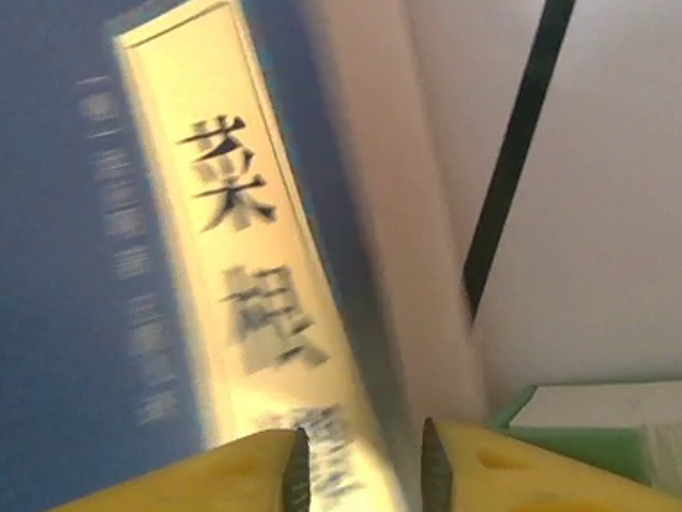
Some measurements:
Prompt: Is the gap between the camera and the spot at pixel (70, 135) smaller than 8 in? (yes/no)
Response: Yes.

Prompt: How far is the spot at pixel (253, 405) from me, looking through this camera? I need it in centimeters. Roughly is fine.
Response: 11 cm.

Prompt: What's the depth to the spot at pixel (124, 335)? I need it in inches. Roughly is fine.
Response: 5 in.

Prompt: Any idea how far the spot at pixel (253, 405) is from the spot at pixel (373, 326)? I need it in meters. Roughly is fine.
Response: 0.02 m.

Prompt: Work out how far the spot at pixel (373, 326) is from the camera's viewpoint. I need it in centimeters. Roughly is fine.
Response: 10 cm.

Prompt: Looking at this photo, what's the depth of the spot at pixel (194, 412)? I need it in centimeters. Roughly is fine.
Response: 11 cm.

